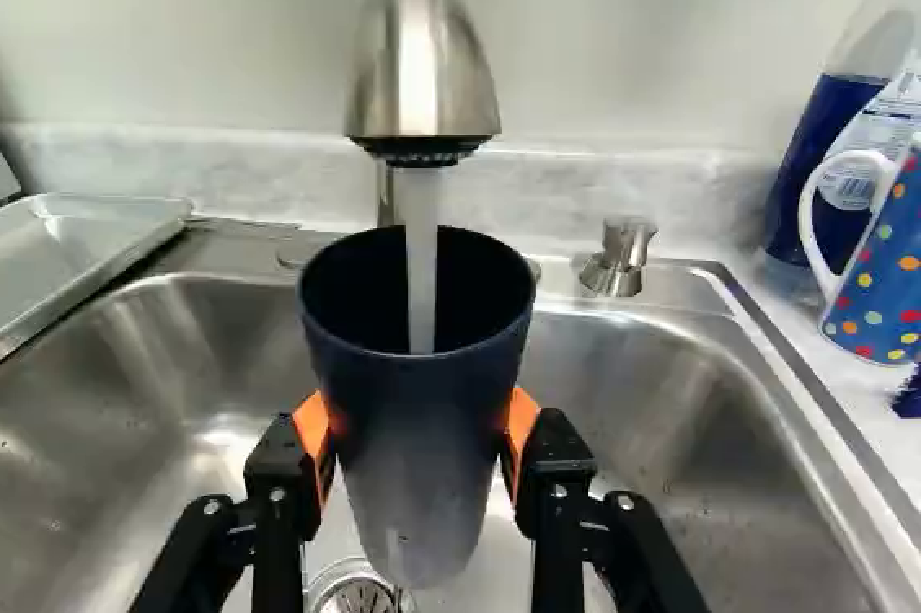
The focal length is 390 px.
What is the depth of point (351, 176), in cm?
42.6
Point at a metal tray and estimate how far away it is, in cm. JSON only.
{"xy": [25, 269], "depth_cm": 37.8}
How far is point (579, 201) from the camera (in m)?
0.40
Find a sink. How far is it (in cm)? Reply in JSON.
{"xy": [124, 406], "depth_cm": 37.3}
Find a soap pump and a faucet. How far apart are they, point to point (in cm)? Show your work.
Soap pump: pixel (621, 258), depth ≈ 33.3 cm
Faucet: pixel (426, 66), depth ≈ 11.6 cm
Offset in the image plane ≈ 17.5 cm
Depth offset = 33.3 − 11.6 = 21.7 cm
Straight-line distance = √(offset in the image plane² + depth offset²) = √(17.5² + 21.7²) = 27.9 cm
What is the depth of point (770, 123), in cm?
35.1
